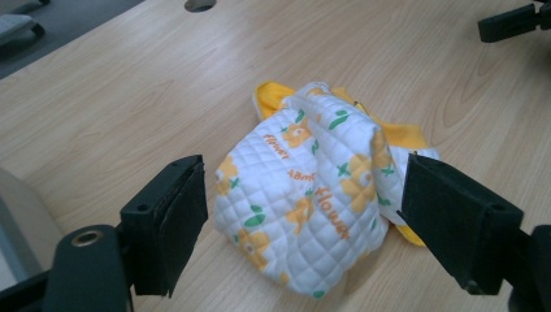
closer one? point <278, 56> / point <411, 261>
Depth-wise, of point <278, 56> and point <411, 261>, the nearer is point <411, 261>.
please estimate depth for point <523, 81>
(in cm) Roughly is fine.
The distance from the camera to point <523, 81> is 29cm.
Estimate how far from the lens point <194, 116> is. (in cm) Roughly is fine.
Point <194, 116> sits 30cm from the camera.
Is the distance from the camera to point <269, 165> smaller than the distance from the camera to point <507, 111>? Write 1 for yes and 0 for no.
1
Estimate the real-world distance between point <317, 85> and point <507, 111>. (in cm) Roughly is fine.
Measured in 3D, the distance from point <317, 85> to point <507, 111> is 20cm.
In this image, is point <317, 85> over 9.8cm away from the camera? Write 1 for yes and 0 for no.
1
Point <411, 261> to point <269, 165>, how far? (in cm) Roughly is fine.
Taking depth into account, point <411, 261> and point <269, 165> are 12cm apart.
